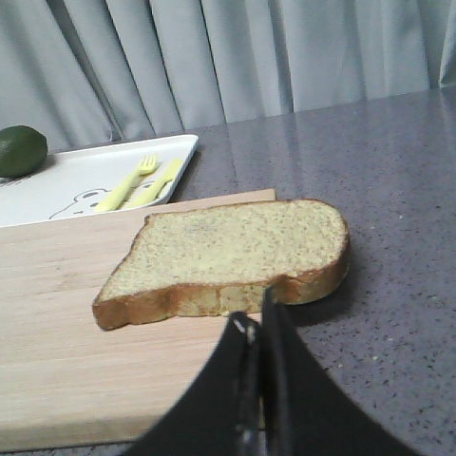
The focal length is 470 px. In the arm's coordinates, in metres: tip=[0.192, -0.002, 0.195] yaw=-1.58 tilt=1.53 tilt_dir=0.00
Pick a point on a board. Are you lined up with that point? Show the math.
Board: at (35, 332)
Spot straight below the gripper: below the picture
Offset right in the picture ≈ -0.142 m
Offset up in the picture ≈ 0.128 m
Picture right, in the arm's axes = (cos(yaw), sin(yaw)) = (cos(-1.58), sin(-1.58)) = (-0.009, -1.000)
Picture up, in the arm's axes = (-sin(yaw), cos(yaw)) = (1.000, -0.009)
Move = offset right * picture right + offset up * picture up = -0.142 * (-0.009, -1.000) + 0.128 * (1.000, -0.009) = (0.129, 0.141) m
Target = tip + move = (0.192, -0.002) + (0.129, 0.141) = (0.321, 0.139) m
Distance to move = sqrt(0.129^2 + 0.141^2) = 0.191 m
Lined up (within 0.02 m)? 0.191 >= 0.02, so no
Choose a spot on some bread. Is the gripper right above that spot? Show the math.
Bread: at (235, 251)
Spot straight below the gripper: below the picture
Offset right in the picture ≈ -0.023 m
Offset up in the picture ≈ 0.155 m
Picture right, in the arm's axes = (cos(yaw), sin(yaw)) = (cos(-1.58), sin(-1.58)) = (-0.009, -1.000)
Picture up, in the arm's axes = (-sin(yaw), cos(yaw)) = (1.000, -0.009)
Move = offset right * picture right + offset up * picture up = -0.023 * (-0.009, -1.000) + 0.155 * (1.000, -0.009) = (0.155, 0.022) m
Target = tip + move = (0.192, -0.002) + (0.155, 0.022) = (0.347, 0.020) m
Distance to move = sqrt(0.155^2 + 0.022^2) = 0.157 m
Lined up (within 0.02 m)? 0.157 >= 0.02, so no
